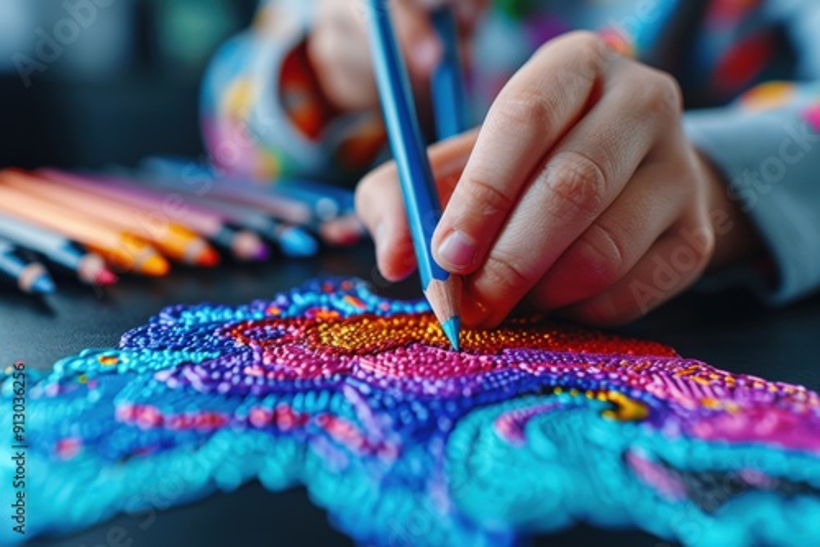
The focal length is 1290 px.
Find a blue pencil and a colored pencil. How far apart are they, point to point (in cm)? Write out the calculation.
Blue pencil: at (448, 79), depth ≈ 44.3 cm
Colored pencil: at (169, 208), depth ≈ 41.8 cm
Gap across the image ≈ 10.2 cm
Depth gap = 44.3 - 41.8 = 2.5 cm
Total distance = √(gap across the image² + depth gap²) = √(10.2² + 2.5²) = 10.5 cm
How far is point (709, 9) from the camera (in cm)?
50.7
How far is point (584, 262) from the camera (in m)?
0.299
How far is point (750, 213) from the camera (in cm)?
35.2
